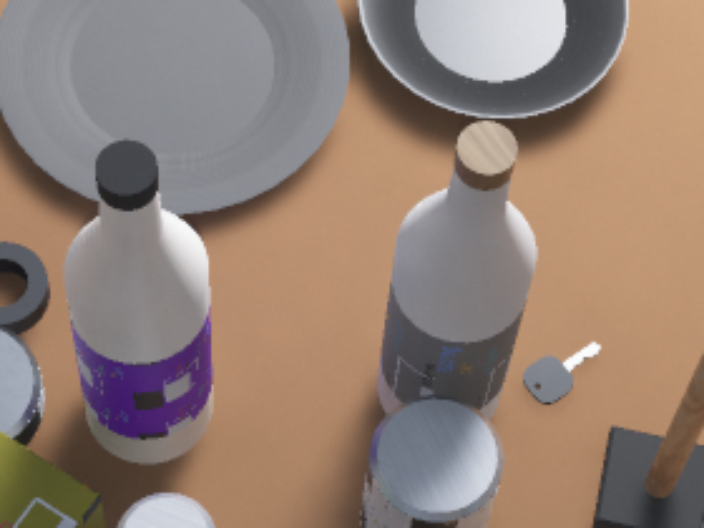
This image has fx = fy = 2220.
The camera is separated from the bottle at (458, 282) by 1.16 m.
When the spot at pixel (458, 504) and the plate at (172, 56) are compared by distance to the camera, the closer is the spot at pixel (458, 504).
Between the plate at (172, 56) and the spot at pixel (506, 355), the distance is 0.33 m.
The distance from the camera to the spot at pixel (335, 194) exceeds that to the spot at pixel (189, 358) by 0.20 m.
